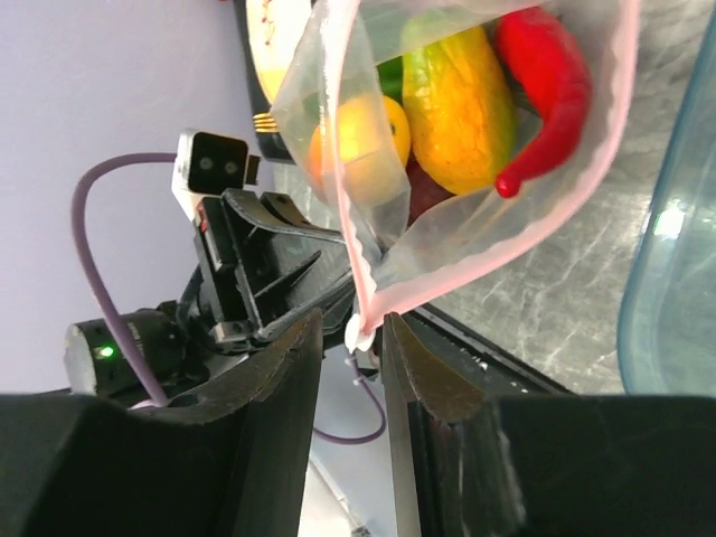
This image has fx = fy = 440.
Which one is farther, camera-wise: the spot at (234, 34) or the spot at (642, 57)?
the spot at (234, 34)
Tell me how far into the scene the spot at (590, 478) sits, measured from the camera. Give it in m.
0.030 m
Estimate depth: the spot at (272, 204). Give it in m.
0.283 m
